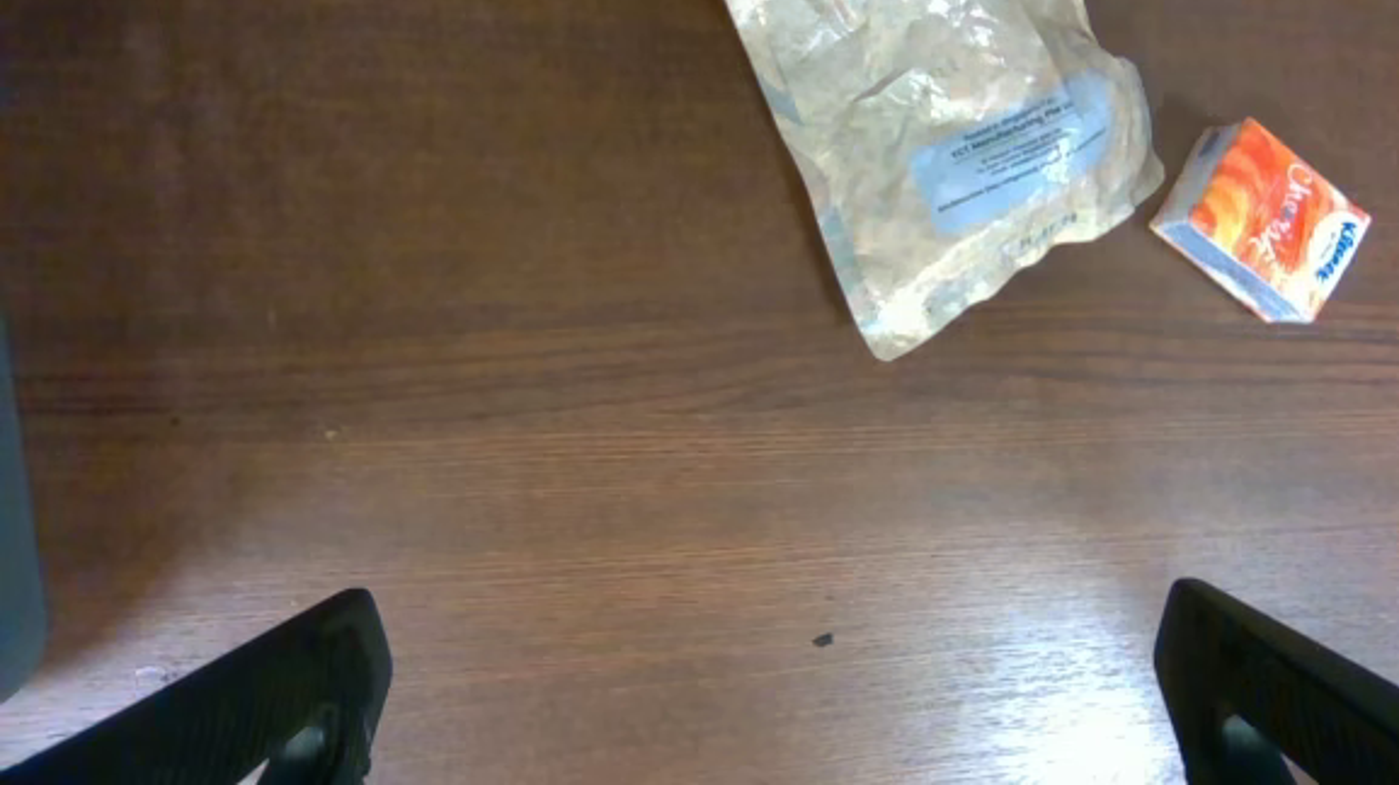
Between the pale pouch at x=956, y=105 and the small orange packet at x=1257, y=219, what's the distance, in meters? 0.13 meters
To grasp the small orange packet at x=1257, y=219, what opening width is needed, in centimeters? 8 centimeters
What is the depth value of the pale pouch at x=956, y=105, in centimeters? 28 centimeters
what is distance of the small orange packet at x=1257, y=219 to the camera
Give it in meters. 0.31 meters
